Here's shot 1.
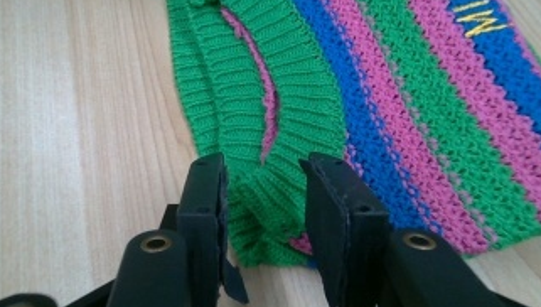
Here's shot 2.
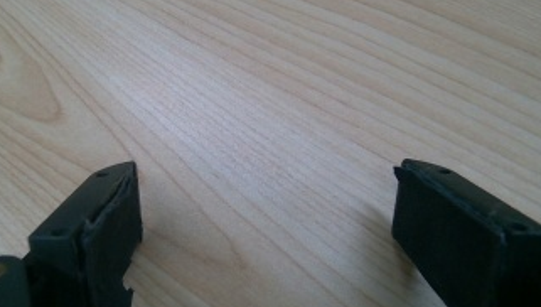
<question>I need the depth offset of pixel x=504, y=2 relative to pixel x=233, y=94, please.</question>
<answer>3.7 centimeters.</answer>
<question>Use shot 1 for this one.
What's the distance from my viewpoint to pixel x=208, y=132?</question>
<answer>12.6 centimeters.</answer>
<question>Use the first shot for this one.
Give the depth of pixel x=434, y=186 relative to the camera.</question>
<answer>12.5 centimeters.</answer>
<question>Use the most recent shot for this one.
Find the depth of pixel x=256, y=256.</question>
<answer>10.4 centimeters.</answer>
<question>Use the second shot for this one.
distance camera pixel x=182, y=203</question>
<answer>11.0 centimeters.</answer>
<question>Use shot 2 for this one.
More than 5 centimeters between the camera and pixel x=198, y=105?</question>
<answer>Yep.</answer>
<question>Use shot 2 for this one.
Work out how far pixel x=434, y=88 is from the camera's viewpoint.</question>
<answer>14.0 centimeters.</answer>
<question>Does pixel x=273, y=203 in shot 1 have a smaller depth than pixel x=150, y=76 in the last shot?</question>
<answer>Yep.</answer>
